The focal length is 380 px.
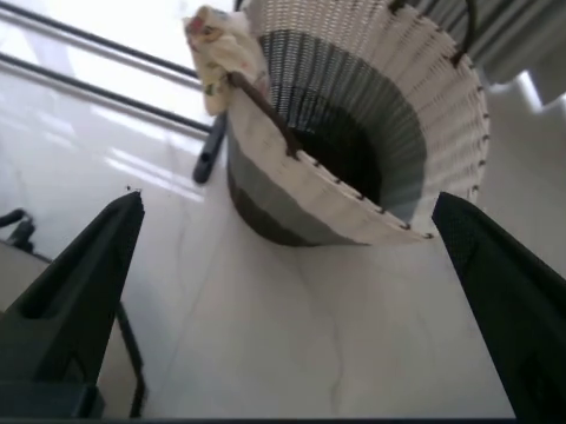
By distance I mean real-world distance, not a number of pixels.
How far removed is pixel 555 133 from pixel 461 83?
2.989 ft

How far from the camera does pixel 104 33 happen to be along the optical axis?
1.01 metres

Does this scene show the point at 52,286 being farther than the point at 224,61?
No

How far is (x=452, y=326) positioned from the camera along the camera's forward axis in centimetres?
101.0

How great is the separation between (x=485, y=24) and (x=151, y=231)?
1075mm

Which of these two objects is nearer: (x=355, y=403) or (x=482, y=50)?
(x=355, y=403)

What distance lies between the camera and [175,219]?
915mm

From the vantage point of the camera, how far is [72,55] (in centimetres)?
97.1

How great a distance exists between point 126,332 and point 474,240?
56.4cm

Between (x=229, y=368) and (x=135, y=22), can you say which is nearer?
(x=229, y=368)

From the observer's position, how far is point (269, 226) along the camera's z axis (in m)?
0.87

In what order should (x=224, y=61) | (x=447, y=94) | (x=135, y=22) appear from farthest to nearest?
1. (x=135, y=22)
2. (x=447, y=94)
3. (x=224, y=61)

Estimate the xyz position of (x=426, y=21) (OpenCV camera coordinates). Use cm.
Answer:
(23.4, -31.2, 63.8)

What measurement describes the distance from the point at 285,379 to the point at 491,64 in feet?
3.60

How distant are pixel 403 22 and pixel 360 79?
0.529ft

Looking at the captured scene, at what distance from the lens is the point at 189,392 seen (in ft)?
2.65

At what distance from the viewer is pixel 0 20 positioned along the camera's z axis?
0.95 m

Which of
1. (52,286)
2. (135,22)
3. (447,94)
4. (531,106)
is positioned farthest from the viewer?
(531,106)

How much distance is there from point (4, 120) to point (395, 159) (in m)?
0.93

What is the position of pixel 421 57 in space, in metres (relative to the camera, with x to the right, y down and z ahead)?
(0.244, -0.273, 0.687)

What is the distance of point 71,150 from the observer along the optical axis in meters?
0.90

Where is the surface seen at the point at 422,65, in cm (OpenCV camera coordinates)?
(24.9, -26.1, 69.4)

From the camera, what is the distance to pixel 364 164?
90.6 centimetres
